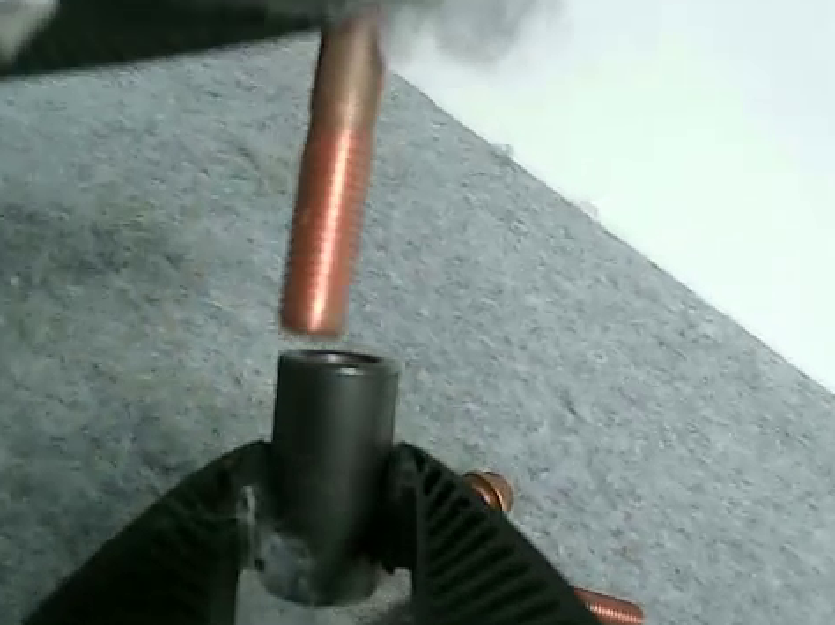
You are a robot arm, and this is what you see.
In reality, the copper bolt located at 351,67 is one centimetre wide.
In the real world, the longest dimension of the copper bolt located at 351,67 is about five centimetres.
